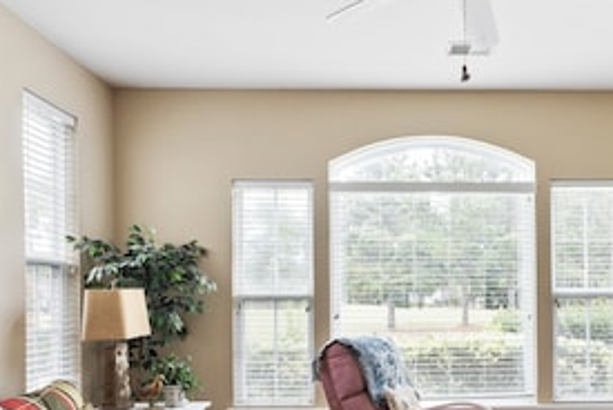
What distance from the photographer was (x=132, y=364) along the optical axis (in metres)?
4.65

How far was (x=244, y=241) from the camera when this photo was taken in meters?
4.95

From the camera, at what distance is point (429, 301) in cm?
471

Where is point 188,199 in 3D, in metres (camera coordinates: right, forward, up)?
(-0.82, 5.02, 0.01)

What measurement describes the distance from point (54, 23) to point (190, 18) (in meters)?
0.77

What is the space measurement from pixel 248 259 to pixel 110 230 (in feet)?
3.24

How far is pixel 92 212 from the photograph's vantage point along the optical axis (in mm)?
4745

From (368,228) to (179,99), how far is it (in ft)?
5.42

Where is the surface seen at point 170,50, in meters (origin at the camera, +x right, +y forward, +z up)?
(-0.79, 4.39, 0.91)

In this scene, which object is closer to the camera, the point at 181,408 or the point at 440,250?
the point at 181,408

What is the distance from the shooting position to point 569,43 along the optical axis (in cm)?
394

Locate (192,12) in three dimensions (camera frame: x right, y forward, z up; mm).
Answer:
(-565, 3820, 989)

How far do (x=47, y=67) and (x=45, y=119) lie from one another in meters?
0.29

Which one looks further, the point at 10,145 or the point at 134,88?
the point at 134,88

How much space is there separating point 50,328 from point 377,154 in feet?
8.20

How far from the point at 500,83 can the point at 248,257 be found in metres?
2.22

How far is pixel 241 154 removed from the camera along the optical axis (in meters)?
5.01

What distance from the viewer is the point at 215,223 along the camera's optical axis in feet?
16.3

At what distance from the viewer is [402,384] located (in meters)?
3.94

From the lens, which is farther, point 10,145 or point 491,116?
point 491,116

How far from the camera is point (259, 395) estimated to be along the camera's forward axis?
15.6ft
